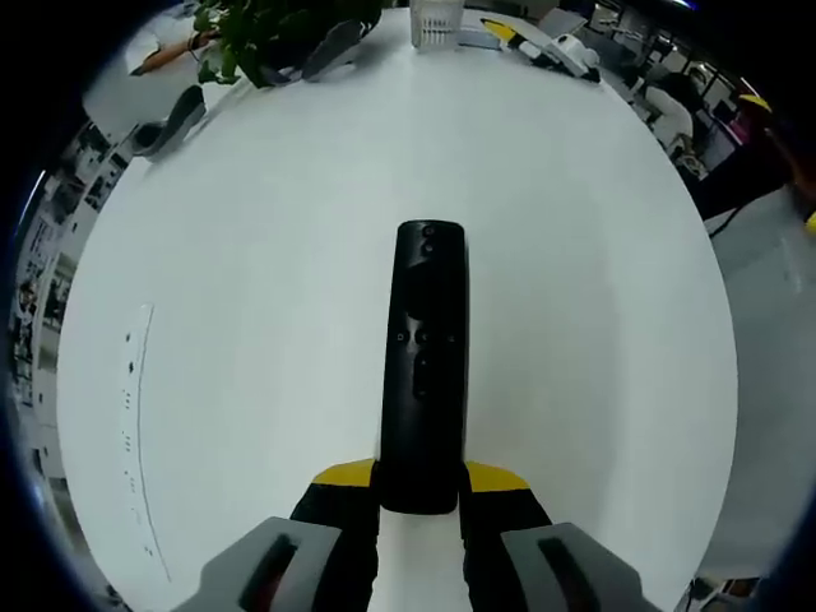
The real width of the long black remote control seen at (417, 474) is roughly 0.035m.
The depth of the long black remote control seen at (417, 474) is 0.102m.
